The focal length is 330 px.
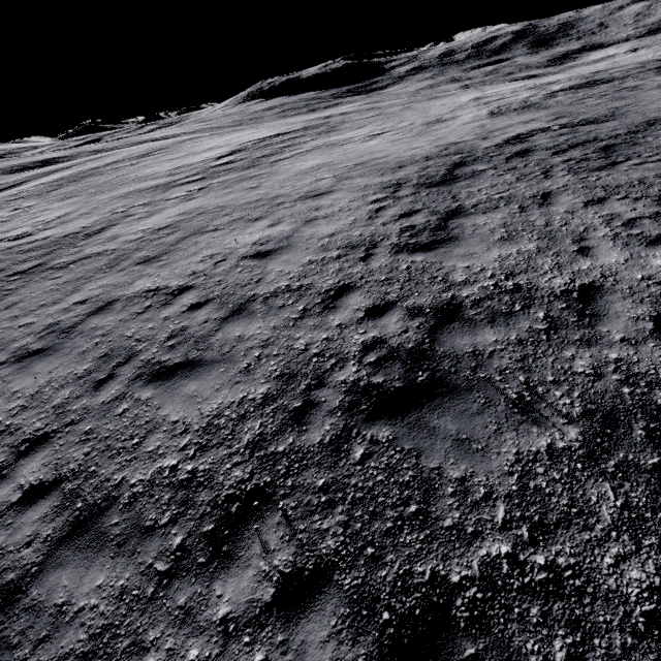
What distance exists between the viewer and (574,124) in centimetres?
1248

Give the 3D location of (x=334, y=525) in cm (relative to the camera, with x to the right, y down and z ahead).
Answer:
(4, 214, 364)

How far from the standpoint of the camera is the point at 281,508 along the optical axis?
151 inches

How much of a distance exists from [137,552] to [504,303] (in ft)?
20.2

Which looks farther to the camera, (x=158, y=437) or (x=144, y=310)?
(x=144, y=310)

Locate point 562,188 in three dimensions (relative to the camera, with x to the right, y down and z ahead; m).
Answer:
(5.80, -3.55, 8.27)

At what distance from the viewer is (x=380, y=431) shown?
430cm

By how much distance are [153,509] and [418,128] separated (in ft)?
69.1

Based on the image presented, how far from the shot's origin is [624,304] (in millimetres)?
4926

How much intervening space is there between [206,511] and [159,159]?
3497cm

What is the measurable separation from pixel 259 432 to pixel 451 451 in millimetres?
2541

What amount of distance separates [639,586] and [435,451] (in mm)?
1945

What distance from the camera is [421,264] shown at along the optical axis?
22.4ft

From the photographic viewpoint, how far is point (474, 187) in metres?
9.42

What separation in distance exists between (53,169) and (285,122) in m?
33.7

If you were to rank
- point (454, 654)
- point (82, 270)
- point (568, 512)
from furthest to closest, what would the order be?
point (82, 270)
point (568, 512)
point (454, 654)

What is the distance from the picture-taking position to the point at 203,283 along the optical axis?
8.20m

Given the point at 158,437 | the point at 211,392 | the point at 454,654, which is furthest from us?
the point at 211,392

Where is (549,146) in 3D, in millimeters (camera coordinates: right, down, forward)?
(7279, -6114, 10961)

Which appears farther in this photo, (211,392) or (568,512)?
(211,392)

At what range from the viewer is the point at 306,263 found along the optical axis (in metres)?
7.88

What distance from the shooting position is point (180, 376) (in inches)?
231

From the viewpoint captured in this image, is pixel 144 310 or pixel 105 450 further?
pixel 144 310
